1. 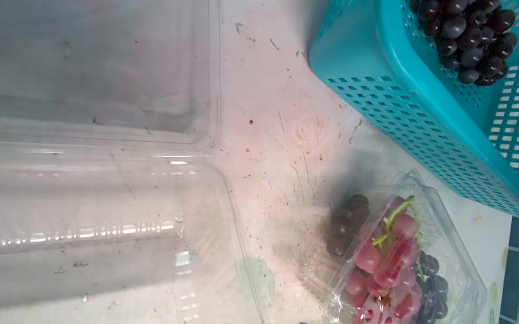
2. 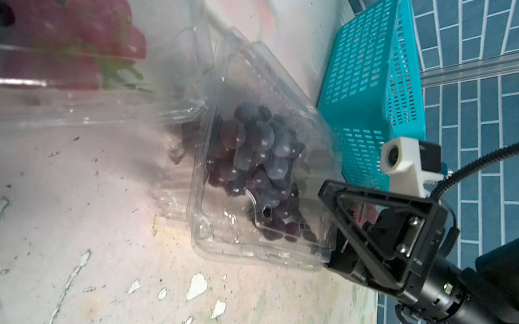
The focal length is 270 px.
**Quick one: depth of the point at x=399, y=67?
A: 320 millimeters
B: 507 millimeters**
B: 507 millimeters

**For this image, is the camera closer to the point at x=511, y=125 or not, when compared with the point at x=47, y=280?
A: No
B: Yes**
A: No

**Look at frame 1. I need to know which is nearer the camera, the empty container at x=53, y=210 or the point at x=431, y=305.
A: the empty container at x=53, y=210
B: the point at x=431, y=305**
A: the empty container at x=53, y=210

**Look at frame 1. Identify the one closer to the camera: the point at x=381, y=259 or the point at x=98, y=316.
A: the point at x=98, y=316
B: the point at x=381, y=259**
A: the point at x=98, y=316

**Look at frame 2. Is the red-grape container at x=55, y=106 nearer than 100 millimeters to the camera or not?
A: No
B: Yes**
A: No

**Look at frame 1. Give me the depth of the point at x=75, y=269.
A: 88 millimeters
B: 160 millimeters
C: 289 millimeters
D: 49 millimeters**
B: 160 millimeters

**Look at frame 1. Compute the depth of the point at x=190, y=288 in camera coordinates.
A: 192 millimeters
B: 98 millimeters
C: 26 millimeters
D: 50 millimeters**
A: 192 millimeters

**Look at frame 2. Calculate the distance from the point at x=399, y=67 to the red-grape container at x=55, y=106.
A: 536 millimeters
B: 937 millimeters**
A: 536 millimeters

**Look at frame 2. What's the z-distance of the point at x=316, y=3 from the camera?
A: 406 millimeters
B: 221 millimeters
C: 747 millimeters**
A: 406 millimeters

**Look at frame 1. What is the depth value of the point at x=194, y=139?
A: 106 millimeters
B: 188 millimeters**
B: 188 millimeters

